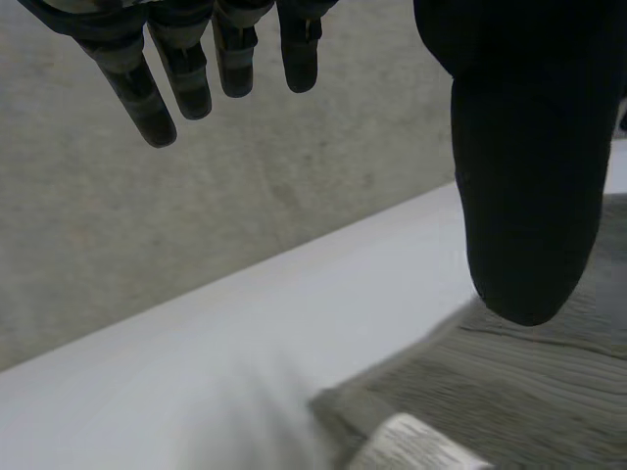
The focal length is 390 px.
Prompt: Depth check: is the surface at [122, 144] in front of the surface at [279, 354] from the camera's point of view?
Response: no

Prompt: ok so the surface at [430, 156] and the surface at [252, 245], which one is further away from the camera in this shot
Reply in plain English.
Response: In this photo, of the surface at [430, 156] and the surface at [252, 245], the more distant one is the surface at [430, 156].

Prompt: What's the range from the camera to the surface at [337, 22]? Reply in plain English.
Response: The z-distance from the camera to the surface at [337, 22] is 71.4 cm.

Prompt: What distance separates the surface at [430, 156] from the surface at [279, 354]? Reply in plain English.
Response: The estimated distance from the surface at [279, 354] to the surface at [430, 156] is 59.6 cm.

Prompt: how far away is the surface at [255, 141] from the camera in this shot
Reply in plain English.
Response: In camera coordinates, the surface at [255, 141] has a depth of 68.3 cm.

